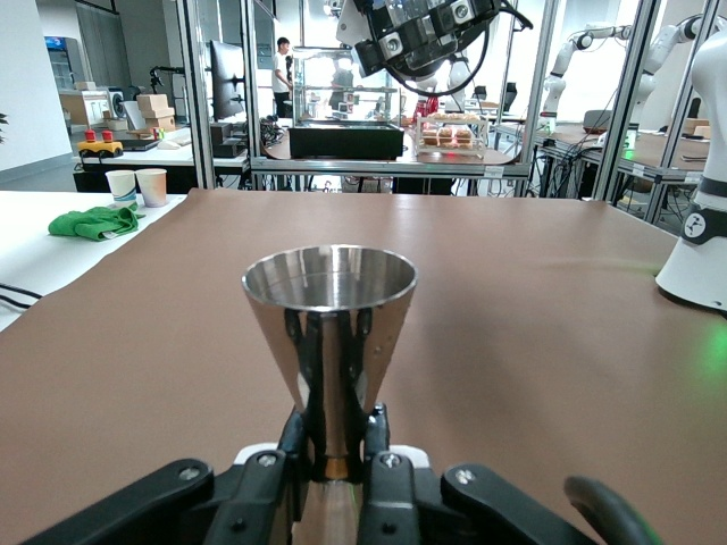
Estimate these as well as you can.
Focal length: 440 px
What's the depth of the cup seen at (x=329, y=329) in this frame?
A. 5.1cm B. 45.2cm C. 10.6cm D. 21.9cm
C.
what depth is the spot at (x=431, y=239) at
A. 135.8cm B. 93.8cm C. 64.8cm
B.
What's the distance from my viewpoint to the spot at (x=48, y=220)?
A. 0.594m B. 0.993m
B.
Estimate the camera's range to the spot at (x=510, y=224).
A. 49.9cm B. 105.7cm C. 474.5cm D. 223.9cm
B.
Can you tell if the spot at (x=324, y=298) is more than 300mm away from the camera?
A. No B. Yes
A.
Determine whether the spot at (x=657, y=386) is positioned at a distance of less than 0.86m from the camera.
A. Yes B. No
A.
